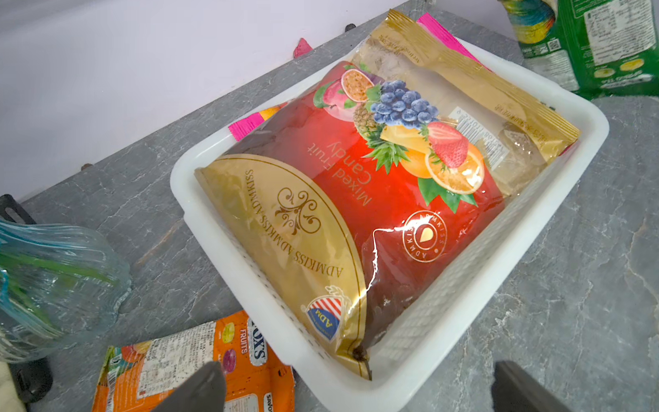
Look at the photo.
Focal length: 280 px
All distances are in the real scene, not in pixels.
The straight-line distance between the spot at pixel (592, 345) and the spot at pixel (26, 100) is 672 mm.
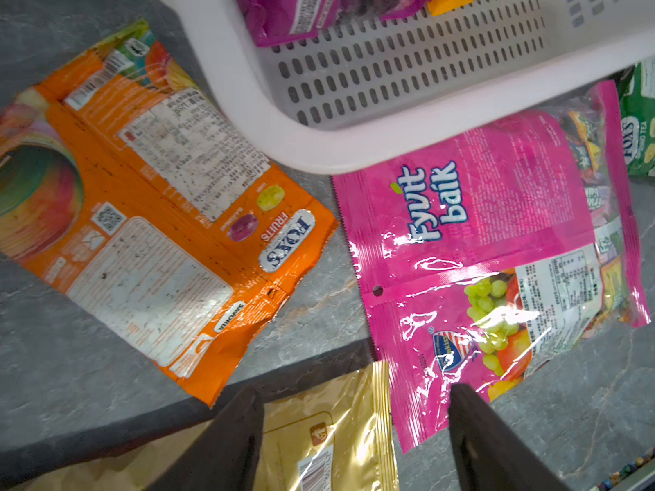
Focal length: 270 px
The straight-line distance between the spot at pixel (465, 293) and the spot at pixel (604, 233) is 116 mm.
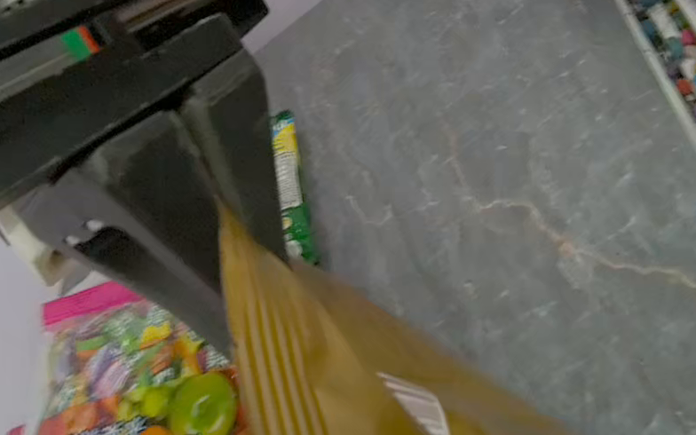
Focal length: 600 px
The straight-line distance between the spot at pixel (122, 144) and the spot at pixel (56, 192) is 17 mm.
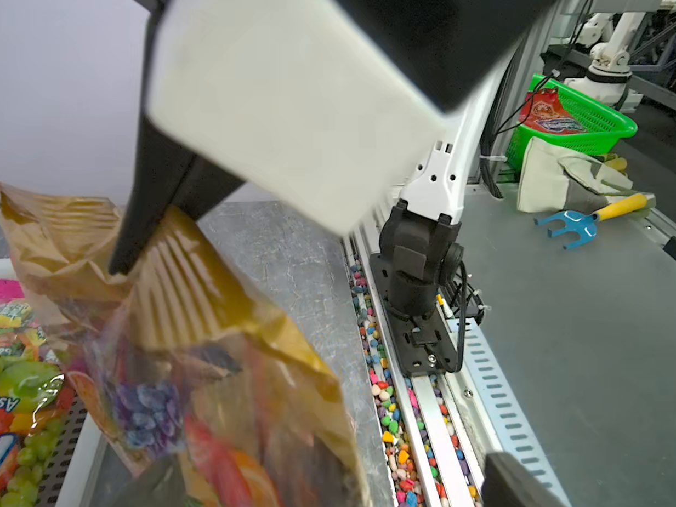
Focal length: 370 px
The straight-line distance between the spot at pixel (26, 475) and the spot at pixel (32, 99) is 545 mm.
